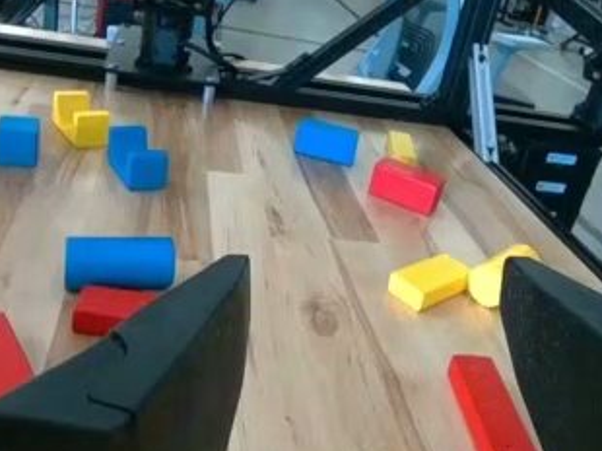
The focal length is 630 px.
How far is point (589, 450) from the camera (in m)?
0.081
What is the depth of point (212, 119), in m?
0.677
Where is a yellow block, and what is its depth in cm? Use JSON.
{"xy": [432, 280], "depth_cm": 43.7}
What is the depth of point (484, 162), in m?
0.717
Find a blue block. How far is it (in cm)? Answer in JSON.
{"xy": [323, 140], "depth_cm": 63.5}
